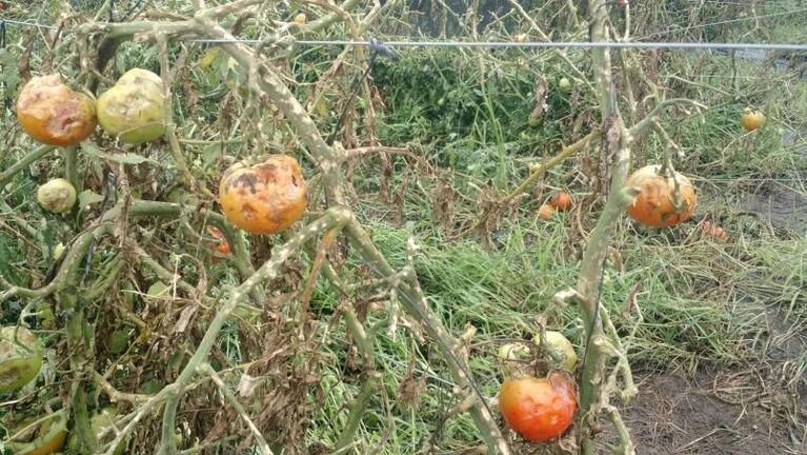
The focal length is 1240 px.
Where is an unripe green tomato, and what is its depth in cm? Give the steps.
Location: (134, 107)
Edges: (123, 141), (145, 70)
Size in the image = sqrt((145 - 123)^2 + (141 - 70)^2) = 74 px
True size: about 6.4 cm
Distance from the camera = focal length * true size / size in the image = 1240 * 6.4 / 74 = 107.2 cm
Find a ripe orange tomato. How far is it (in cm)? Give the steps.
Location: (264, 195)
Edges: (219, 202), (306, 185)
Size in the image = sqrt((306 - 219)^2 + (202 - 185)^2) = 89 px
True size: about 7.1 cm
Distance from the camera = focal length * true size / size in the image = 1240 * 7.1 / 89 = 98.9 cm
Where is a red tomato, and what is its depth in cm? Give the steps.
Location: (539, 406)
Edges: (499, 407), (577, 404)
Size in the image = sqrt((577 - 499)^2 + (407 - 404)^2) = 78 px
True size: about 6.9 cm
Distance from the camera = focal length * true size / size in the image = 1240 * 6.9 / 78 = 109.7 cm
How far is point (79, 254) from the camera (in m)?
1.16
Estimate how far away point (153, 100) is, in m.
1.06
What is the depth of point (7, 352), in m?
1.19
